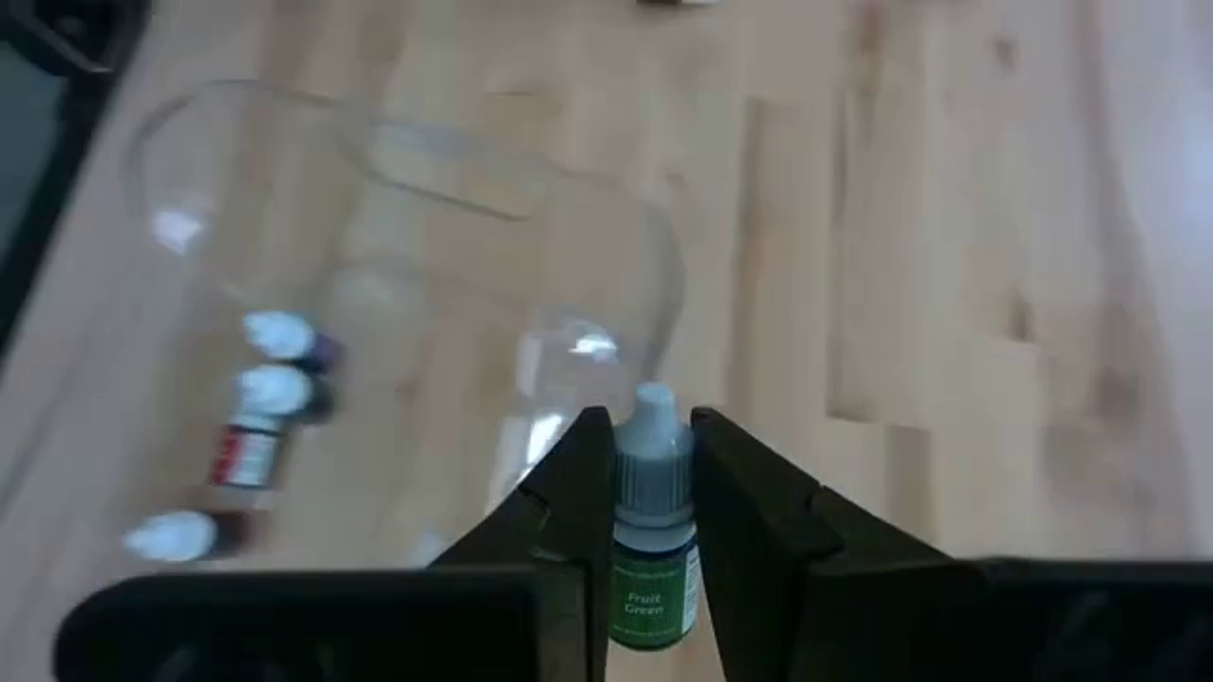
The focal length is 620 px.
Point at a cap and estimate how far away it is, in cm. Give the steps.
Pixel: (654, 442)
Edge pixels: (653, 383), (653, 525)
Size in pixels = 525 − 383 = 142 px
Actual size ≈ 2.2 cm
Depth = focal length × actual size ÷ size in pixels = 620 × 2.2 ÷ 142 = 9.6 cm
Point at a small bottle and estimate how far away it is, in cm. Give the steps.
Pixel: (279, 332)
Edge pixels: (284, 361), (300, 316)
Size in pixels = √((300 − 284)² + (361 − 316)²) = 48 px
Actual size ≈ 1.8 cm
Depth = focal length × actual size ÷ size in pixels = 620 × 1.8 ÷ 48 = 23.2 cm
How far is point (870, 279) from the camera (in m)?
0.277
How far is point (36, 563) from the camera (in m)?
0.251
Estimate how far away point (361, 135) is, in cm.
30.3
